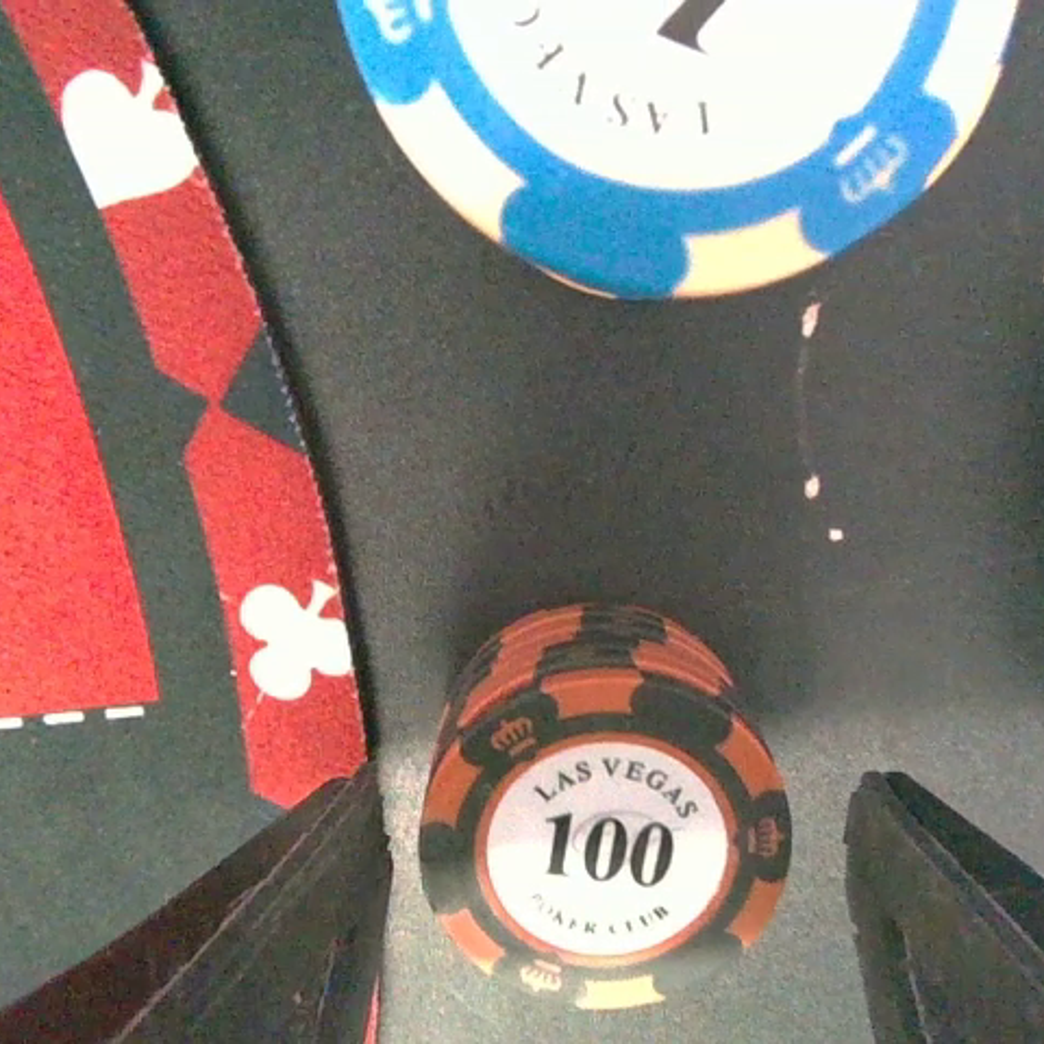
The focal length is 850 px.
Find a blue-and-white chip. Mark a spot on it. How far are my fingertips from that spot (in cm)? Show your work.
Where the fingertips would meet: at (618, 821), depth ≈ 9.6 cm
Blue-and-white chip: at (649, 146), depth ≈ 4.9 cm
Ahead = object depth − fingertip depth = 4.9 − 9.6 = -4.7 cm
Right of the fingertips ≈ 0.0 cm
Down from the fingertips ≈ -5.5 cm
Straight-line distance = √(ahead² + right² + down²) = √((-4.7)² + 0.0² + (-5.5)²) = 7.2 cm
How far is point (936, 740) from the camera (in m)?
0.114
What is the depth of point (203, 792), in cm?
10.9
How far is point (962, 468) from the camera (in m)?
0.106
